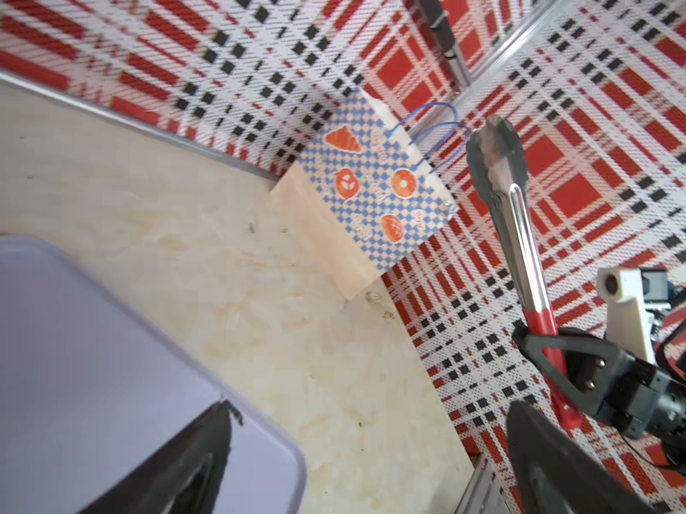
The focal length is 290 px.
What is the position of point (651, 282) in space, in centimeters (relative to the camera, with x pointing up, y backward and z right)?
(-2.3, -24.9, 29.6)

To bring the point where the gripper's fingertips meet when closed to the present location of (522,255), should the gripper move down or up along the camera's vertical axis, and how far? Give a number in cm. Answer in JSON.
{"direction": "up", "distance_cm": 5.1}

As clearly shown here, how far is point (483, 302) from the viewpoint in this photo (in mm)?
685

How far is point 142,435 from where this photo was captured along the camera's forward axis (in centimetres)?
28.3

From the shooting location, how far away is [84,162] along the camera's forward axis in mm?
393

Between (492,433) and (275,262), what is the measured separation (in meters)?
0.62

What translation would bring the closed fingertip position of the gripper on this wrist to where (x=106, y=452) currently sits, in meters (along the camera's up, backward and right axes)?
(-0.102, -0.168, -0.204)

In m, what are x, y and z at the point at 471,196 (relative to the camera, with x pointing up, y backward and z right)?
(0.145, -0.715, 0.334)

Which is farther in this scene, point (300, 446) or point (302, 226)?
point (302, 226)

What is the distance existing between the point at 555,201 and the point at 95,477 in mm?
805

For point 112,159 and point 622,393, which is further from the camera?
point 112,159

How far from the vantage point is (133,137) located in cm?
47.0

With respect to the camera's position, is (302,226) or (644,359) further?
(302,226)

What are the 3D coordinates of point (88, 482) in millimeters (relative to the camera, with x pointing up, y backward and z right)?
(-164, -246, -197)

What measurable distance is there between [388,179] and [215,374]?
1.245 ft

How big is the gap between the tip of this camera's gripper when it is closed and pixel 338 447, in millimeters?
379

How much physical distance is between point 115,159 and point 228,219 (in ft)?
0.52

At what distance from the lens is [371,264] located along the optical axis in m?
0.57

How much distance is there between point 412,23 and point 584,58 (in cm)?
39.4

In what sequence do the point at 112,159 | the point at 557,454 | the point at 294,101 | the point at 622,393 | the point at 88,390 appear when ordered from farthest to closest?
the point at 294,101, the point at 112,159, the point at 88,390, the point at 622,393, the point at 557,454

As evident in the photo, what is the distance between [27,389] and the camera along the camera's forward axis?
0.25m

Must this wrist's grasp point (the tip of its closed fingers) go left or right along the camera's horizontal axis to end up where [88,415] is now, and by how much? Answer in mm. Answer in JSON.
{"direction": "left", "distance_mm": 222}

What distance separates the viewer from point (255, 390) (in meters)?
0.38

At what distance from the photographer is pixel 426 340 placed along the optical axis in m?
0.77

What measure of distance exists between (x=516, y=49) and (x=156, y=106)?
78.0 centimetres

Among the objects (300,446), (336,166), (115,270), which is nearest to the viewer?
(115,270)

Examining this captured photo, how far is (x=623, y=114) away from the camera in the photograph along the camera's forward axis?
53.6 centimetres
